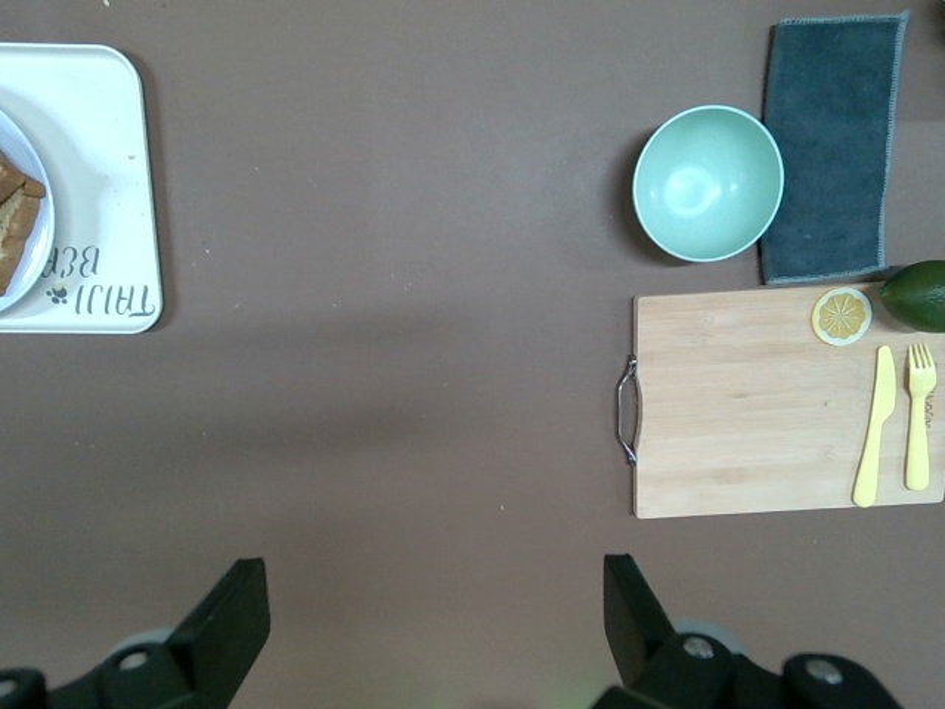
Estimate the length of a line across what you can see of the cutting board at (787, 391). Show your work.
Physical span ≈ 23.4 cm
Opposite edges: (782, 289), (793, 508)
Apparent span = sqrt((793 - 782)^2 + (508 - 289)^2) = 219 px
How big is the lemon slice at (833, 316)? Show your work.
Physical span ≈ 5.7 cm
Opposite edges: (812, 316), (870, 316)
Apparent span = 870 - 812 = 58 px
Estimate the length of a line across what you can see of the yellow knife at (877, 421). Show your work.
Physical span ≈ 16.6 cm
Opposite edges: (863, 507), (890, 352)
Apparent span = sqrt((890 - 863)^2 + (507 - 352)^2) = 157 px
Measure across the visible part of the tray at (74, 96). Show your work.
Physical span ≈ 26.9 cm
Opposite edges: (81, 45), (81, 333)
Apparent span = 333 - 45 = 288 px
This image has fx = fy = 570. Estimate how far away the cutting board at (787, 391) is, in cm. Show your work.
Distance = focal length * physical span / apparent span = 570 * 23.4 / 219 = 60.9 cm
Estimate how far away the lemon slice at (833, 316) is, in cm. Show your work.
Distance = focal length * physical span / apparent span = 570 * 5.7 / 58 = 56.0 cm
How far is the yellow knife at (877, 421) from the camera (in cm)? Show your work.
Distance = focal length * physical span / apparent span = 570 * 16.6 / 157 = 60.3 cm
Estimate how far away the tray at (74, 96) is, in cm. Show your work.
Distance = focal length * physical span / apparent span = 570 * 26.9 / 288 = 53.2 cm
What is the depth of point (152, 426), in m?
0.59
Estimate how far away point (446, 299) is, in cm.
56.7
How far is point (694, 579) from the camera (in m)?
0.62
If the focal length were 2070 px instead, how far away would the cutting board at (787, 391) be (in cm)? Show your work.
Distance = focal length * physical span / apparent span = 2070 * 23.4 / 219 = 221.2 cm
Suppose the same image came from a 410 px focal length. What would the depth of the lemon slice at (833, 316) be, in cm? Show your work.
Distance = focal length * physical span / apparent span = 410 * 5.7 / 58 = 40.3 cm
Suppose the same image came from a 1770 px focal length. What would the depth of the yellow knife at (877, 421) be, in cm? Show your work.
Distance = focal length * physical span / apparent span = 1770 * 16.6 / 157 = 187.1 cm
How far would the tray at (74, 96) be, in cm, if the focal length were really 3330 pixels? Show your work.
Distance = focal length * physical span / apparent span = 3330 * 26.9 / 288 = 311.0 cm
